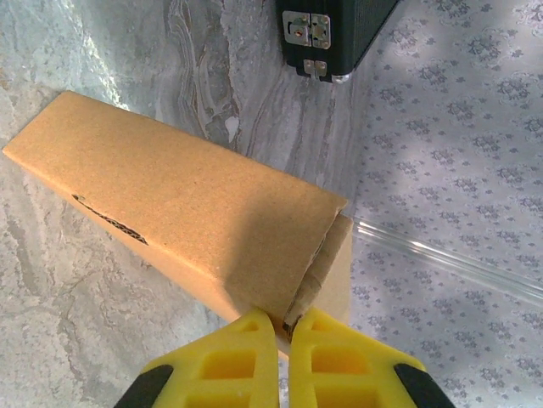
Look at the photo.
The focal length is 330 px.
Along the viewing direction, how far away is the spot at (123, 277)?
22.3 cm
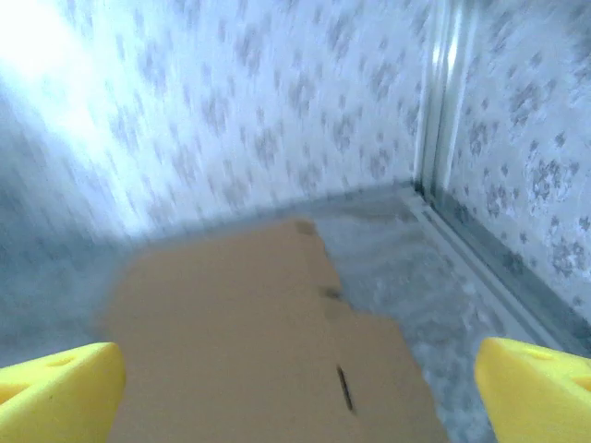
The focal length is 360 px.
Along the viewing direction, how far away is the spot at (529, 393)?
7.4 cm
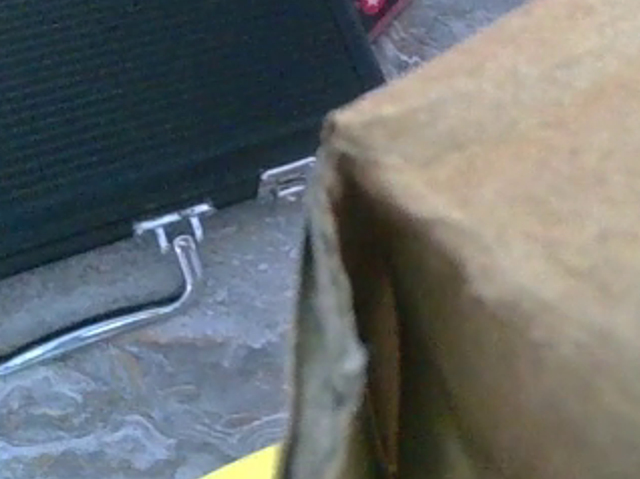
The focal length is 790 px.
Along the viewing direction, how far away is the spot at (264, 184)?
34.2 cm
